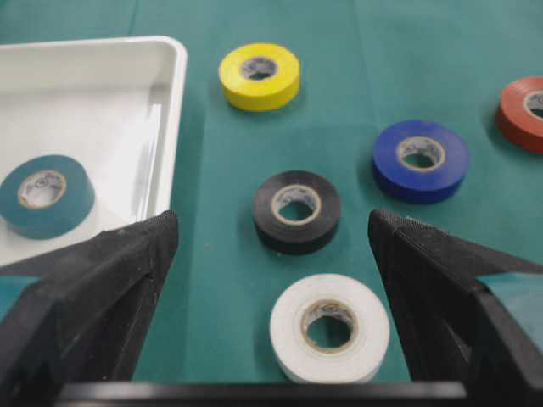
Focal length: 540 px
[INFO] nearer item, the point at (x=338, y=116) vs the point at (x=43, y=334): The point at (x=43, y=334).
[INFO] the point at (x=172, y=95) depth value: 0.451 m.
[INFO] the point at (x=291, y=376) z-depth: 0.337 m.
